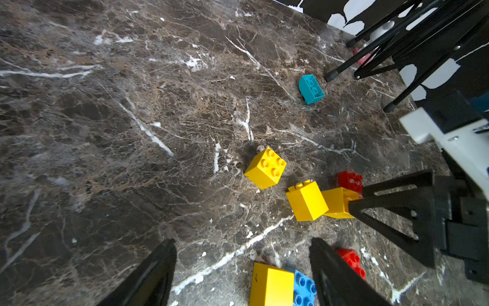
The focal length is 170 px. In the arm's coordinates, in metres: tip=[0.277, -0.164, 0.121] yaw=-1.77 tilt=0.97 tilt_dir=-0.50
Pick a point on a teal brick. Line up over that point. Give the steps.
Teal brick: at (311, 89)
Going straight down, the gripper lands at: (201, 240)
Offset right in the picture ~ 0.181 m
Offset up in the picture ~ 0.237 m
Picture right, in the arm's axes = (cos(yaw), sin(yaw)) = (cos(-1.77), sin(-1.77)) = (-0.198, -0.980)
Picture up, in the arm's axes = (-sin(yaw), cos(yaw)) = (0.980, -0.198)
Move = offset right * picture right + offset up * picture up = 0.181 * (-0.198, -0.980) + 0.237 * (0.980, -0.198) = (0.196, -0.224) m
Target = tip + move = (0.277, -0.164) + (0.196, -0.224) = (0.473, -0.388) m
Distance to move = sqrt(0.196**2 + (-0.224)**2) = 0.298 m
Already lined up (within 0.02 m)? 0.298 >= 0.02, so no
